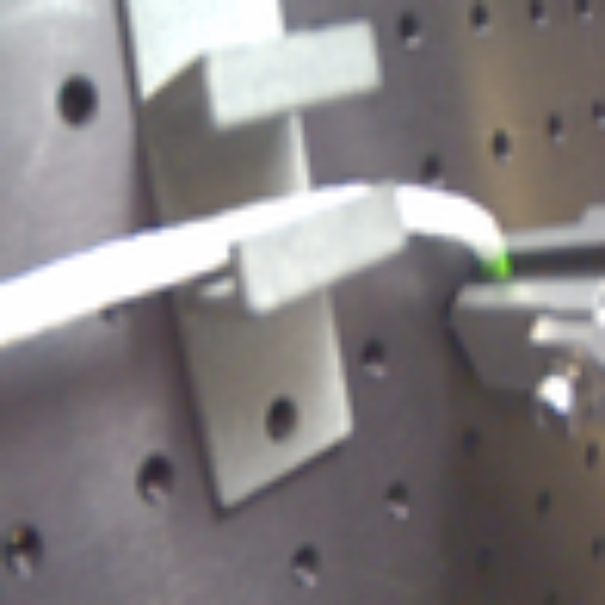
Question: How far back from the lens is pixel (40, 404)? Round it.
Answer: 0.10 meters.

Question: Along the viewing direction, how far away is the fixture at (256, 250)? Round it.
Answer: 0.09 meters.

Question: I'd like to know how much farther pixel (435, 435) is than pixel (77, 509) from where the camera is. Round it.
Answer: 0.04 meters.

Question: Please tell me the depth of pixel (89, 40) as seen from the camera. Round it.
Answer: 0.10 meters.

